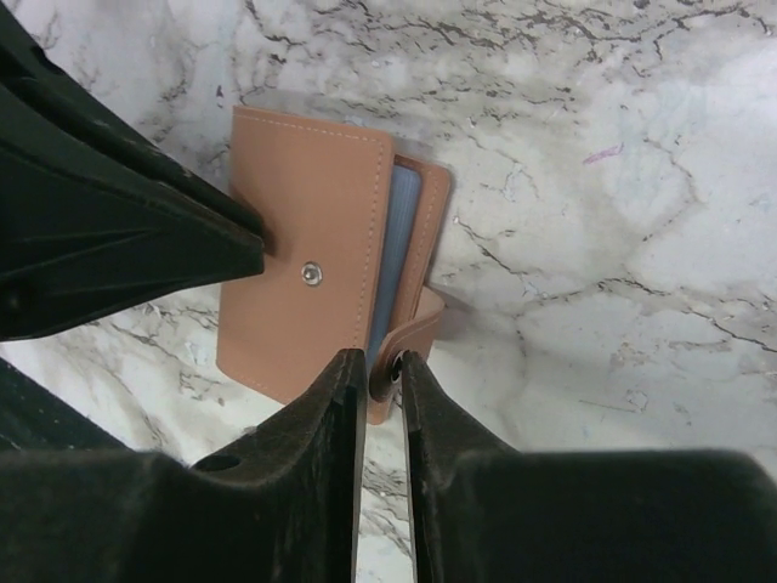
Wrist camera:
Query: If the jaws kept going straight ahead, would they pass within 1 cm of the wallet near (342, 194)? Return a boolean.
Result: false
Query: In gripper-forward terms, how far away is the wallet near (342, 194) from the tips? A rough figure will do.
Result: 2 in
